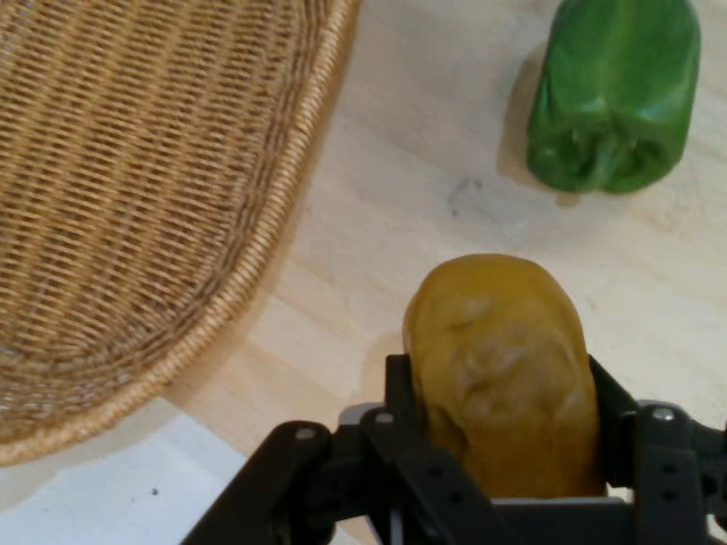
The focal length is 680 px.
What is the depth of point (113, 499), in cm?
32.5
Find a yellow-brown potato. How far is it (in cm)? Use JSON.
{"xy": [500, 370], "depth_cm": 15.2}
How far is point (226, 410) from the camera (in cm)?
32.2
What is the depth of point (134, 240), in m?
0.34
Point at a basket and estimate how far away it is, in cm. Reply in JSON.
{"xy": [136, 203], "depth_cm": 34.5}
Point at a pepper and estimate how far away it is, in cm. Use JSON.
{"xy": [613, 97], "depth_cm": 26.6}
